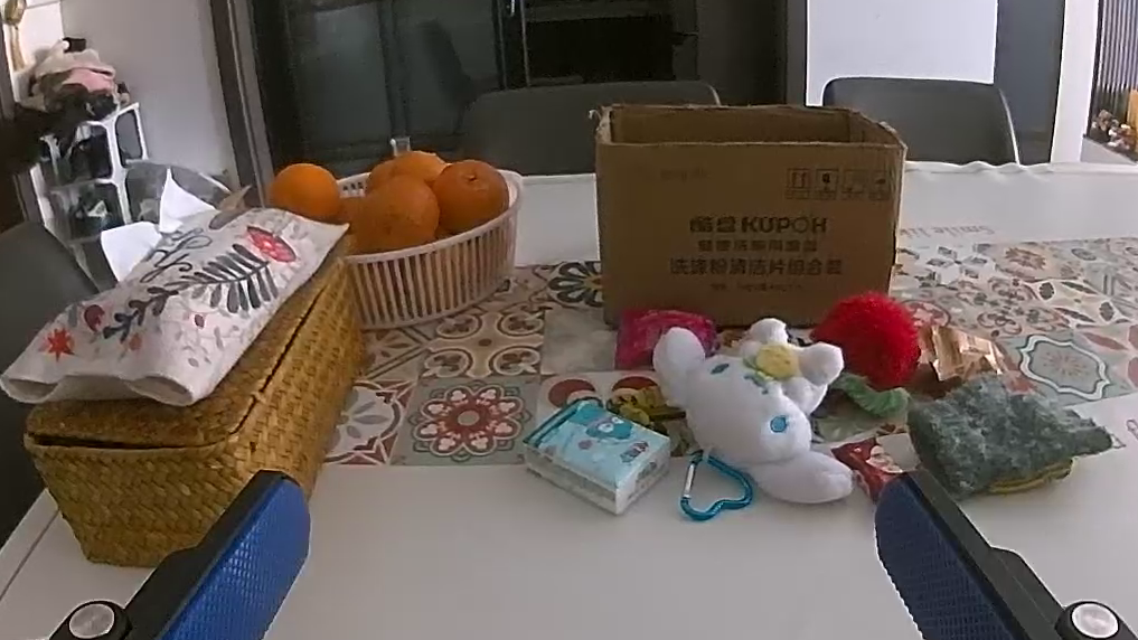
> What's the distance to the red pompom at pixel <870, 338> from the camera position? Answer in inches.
16.5
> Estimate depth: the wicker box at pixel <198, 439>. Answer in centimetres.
29.3
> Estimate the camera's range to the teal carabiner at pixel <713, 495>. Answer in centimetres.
37.7
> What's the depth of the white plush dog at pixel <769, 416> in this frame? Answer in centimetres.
37.0
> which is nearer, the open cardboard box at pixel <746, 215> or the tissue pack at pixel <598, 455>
tissue pack
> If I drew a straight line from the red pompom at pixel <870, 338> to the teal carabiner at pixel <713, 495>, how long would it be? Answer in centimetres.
14.6
